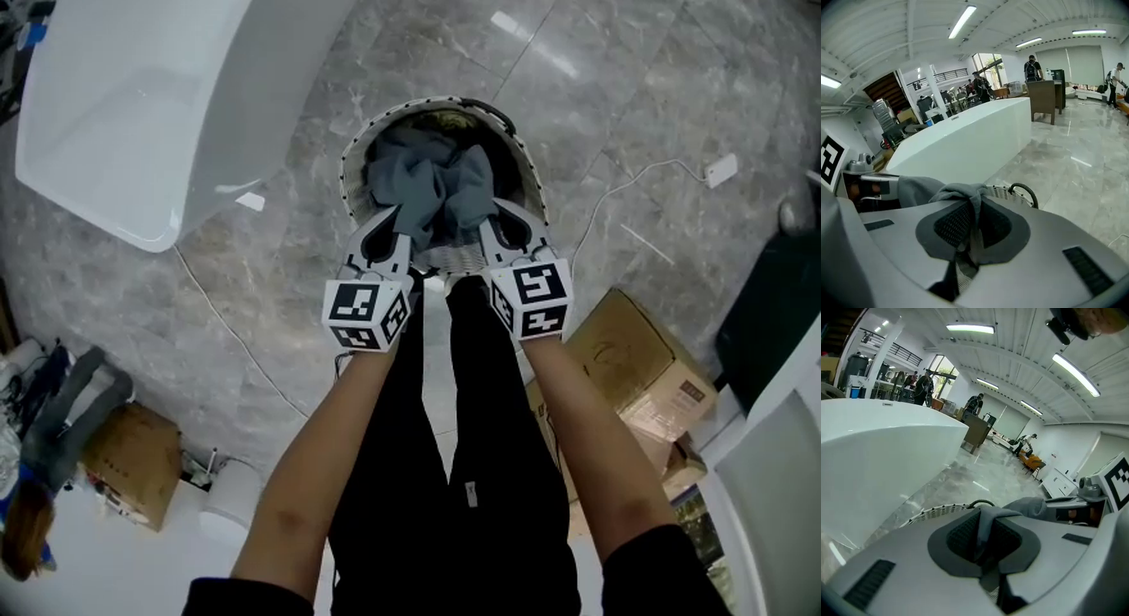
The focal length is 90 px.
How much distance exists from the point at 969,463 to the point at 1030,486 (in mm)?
1659

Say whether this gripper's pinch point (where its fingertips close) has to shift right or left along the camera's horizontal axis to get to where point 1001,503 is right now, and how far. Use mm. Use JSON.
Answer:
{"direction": "right", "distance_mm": 323}

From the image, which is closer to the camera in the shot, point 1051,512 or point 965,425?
point 1051,512

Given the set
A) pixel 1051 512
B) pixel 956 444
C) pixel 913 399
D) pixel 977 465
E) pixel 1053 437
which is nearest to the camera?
pixel 1051 512

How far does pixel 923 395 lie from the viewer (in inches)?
90.81

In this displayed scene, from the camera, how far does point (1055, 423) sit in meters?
3.364

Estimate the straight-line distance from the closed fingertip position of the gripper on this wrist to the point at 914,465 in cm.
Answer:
56.2

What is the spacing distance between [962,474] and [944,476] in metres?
0.261

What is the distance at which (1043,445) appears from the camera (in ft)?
12.332

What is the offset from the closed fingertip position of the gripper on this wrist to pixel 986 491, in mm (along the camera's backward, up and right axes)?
(-1046, -329, 137)

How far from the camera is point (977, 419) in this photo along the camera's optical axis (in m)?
1.714

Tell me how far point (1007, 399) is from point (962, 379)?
2.937 metres

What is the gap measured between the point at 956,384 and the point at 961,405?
57.56 inches

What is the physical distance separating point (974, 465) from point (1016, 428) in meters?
4.292

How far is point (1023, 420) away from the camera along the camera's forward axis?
14.444ft

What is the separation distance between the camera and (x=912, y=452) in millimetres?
440

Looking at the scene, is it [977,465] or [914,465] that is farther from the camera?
[977,465]

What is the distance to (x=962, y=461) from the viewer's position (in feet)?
5.021

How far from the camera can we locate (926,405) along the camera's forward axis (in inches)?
100.88

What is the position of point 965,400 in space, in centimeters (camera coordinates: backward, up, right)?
(-483.2, 361.8, -62.3)

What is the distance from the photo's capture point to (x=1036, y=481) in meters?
2.779

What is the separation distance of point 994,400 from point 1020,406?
1.468 metres

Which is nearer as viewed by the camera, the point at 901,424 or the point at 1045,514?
the point at 1045,514

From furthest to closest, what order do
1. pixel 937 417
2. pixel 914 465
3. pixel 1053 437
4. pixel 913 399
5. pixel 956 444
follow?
pixel 1053 437 > pixel 913 399 > pixel 956 444 > pixel 937 417 > pixel 914 465

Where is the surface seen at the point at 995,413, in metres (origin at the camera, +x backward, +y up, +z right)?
(-4.664, 2.714, 1.095)

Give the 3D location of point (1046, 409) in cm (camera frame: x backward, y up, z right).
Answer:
(-302.0, 232.1, 308.1)

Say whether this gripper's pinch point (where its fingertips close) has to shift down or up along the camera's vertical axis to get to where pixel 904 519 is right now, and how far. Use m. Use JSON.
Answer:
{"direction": "down", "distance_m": 0.323}
